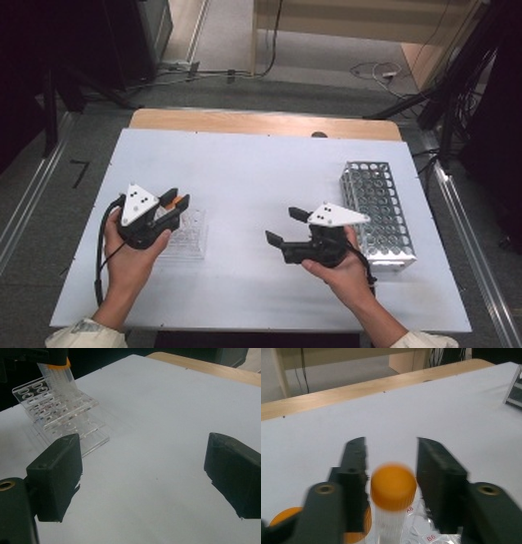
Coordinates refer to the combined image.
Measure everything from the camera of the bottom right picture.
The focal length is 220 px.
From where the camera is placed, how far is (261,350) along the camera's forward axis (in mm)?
2697

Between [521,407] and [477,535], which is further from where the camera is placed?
[521,407]

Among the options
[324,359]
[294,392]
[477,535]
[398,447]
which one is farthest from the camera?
[294,392]

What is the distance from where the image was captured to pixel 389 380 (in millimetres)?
543

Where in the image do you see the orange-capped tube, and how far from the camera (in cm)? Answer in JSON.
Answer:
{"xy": [391, 521], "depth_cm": 10.0}

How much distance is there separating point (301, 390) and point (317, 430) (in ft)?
4.575

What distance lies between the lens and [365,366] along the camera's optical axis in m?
2.419

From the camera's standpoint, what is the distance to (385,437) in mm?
332

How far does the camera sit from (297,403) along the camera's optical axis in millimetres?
432

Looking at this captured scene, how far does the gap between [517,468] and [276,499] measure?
30.4 centimetres

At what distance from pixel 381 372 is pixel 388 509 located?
235.6cm

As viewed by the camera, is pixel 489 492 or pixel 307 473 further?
pixel 307 473

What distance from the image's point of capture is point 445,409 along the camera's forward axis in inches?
16.10

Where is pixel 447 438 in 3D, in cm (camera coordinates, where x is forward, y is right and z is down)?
(34.2, 8.4, -1.1)

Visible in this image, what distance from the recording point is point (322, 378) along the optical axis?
2127 mm

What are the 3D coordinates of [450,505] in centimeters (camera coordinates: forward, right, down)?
(8.1, 2.1, 2.2)

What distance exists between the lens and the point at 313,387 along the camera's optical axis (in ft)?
6.435

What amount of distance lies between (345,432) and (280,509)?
15.2 cm
